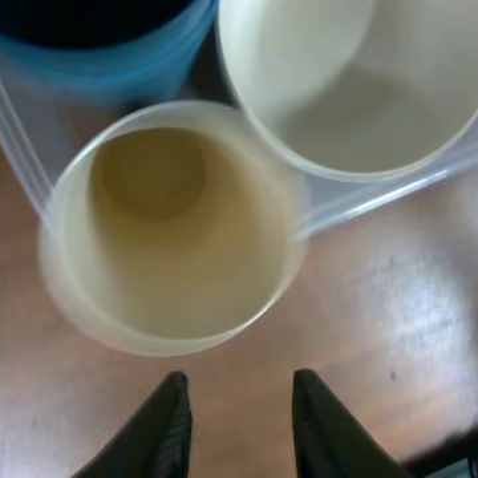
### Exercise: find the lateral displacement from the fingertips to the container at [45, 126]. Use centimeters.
14.0 cm left

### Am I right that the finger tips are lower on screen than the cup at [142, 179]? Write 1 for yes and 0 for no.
1

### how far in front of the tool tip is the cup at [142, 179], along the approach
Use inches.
Roughly 8.9 in

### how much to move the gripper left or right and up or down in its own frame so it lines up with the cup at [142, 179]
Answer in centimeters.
7.4 cm left / 2.6 cm down

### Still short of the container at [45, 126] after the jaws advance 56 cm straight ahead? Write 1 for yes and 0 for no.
0

